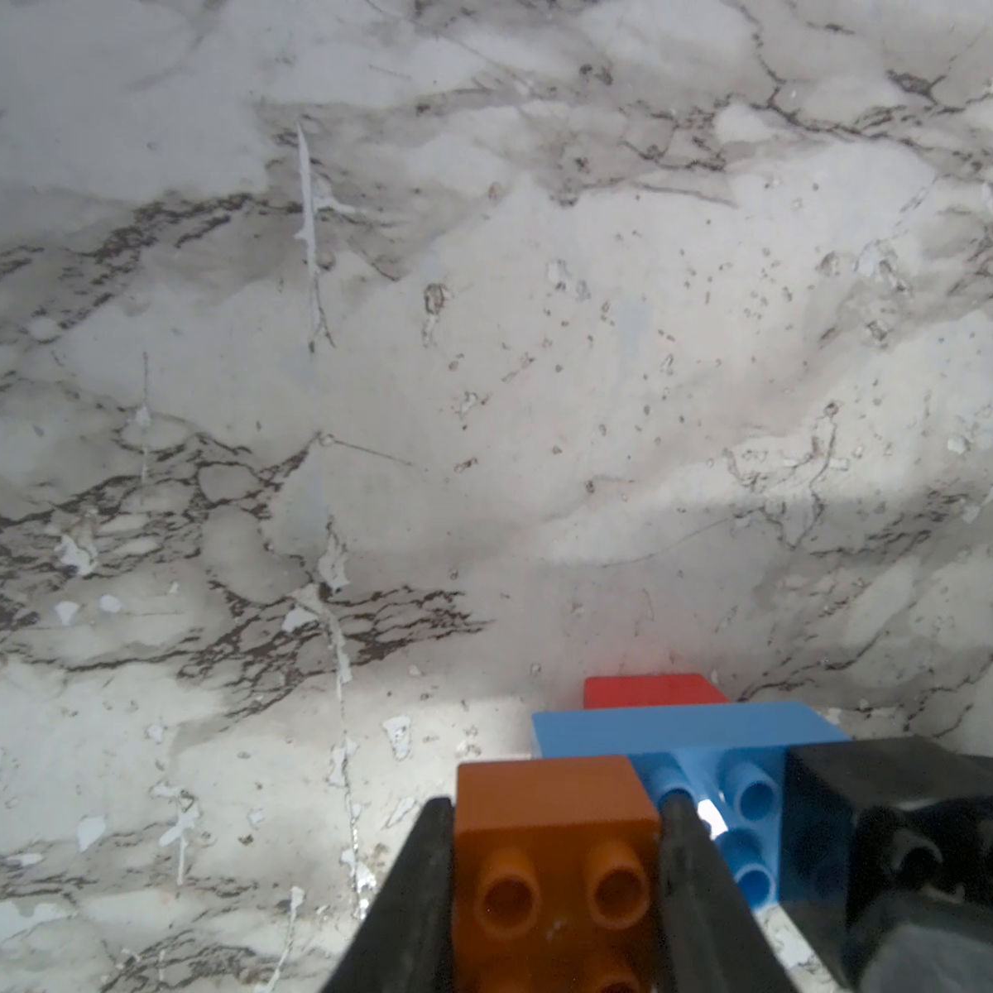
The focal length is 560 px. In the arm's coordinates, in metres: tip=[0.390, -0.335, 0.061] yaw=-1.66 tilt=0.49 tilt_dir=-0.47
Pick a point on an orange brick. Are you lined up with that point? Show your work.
Orange brick: pixel (558, 822)
Spot straight below the gripper: (546, 821)
Error right in the image ≈ -0.002 m
Error up in the image ≈ 0.009 m
Image right, in the arm's axes = (cos(yaw), sin(yaw)) = (cos(-1.66), sin(-1.66)) = (-0.089, -0.996)
Image up, in the arm's axes = (-sin(yaw), cos(yaw)) = (0.996, -0.089)
Move = error right * image right + error up * image up = -0.002 * (-0.089, -0.996) + 0.009 * (0.996, -0.089) = (0.009, 0.001) m
Target = tip + move = (0.390, -0.335) + (0.009, 0.001) = (0.399, -0.334) m
Length of the move = sqrt(0.009^2 + 0.001^2) = 0.009 m
Lined up (within 0.02 m)? 0.009 < 0.02, so yes
